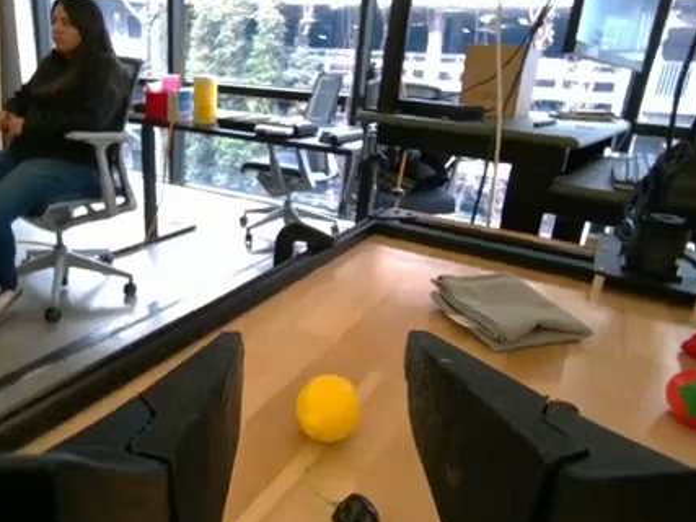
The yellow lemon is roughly 0.04 m across.
